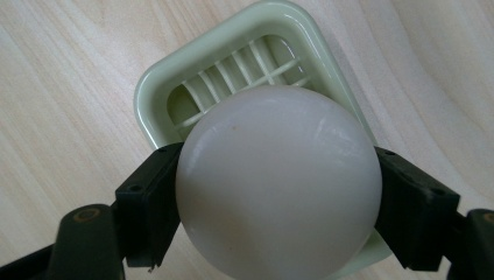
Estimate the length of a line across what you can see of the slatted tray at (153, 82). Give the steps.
Real size ≈ 7.9 cm
Opposite edges: (141, 77), (338, 69)
Apparent size = √((338 − 141)² + (77 − 69)²) = 197 px
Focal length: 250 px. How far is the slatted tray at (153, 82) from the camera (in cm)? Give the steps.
Distance = focal length × real size ÷ apparent size = 250 × 7.9 ÷ 197 = 10.0 cm
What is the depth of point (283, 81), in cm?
12.1
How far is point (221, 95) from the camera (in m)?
0.123
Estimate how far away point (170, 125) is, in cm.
11.6
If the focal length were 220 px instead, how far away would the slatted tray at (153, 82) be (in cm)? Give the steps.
Distance = focal length × real size ÷ apparent size = 220 × 7.9 ÷ 197 = 8.8 cm
